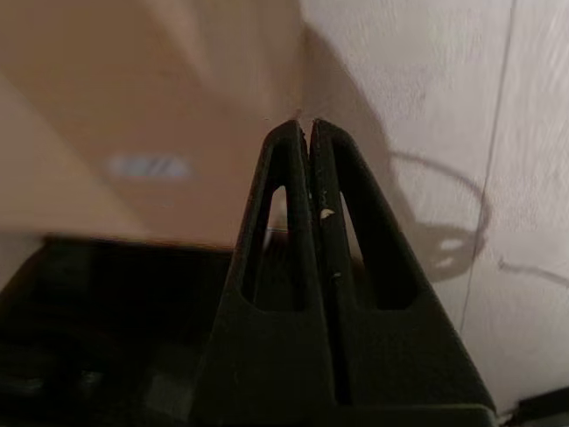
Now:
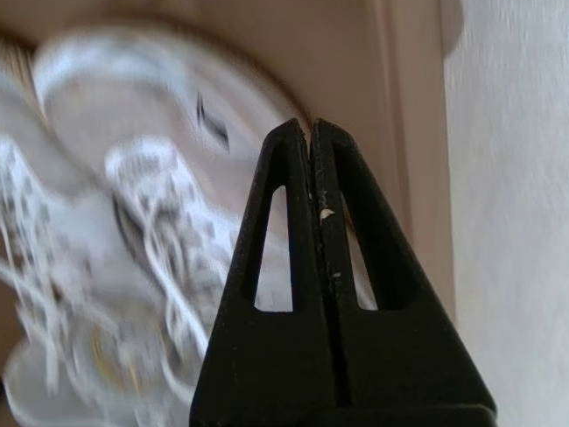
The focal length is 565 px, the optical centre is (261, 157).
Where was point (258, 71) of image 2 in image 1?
out of view
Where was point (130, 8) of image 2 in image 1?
out of view
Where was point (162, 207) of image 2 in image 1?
out of view
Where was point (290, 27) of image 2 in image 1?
out of view
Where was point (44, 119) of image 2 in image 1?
out of view
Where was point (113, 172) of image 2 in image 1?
out of view
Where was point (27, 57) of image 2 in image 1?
out of view
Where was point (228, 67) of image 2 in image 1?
out of view
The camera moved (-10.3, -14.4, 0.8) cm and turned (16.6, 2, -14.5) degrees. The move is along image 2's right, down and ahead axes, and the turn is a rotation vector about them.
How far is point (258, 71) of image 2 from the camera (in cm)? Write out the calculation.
In image 1: out of view, so can't triangulate
Depth: about 26.2 cm
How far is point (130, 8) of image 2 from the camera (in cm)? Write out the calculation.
In image 1: out of view, so can't triangulate
Depth: about 27.3 cm
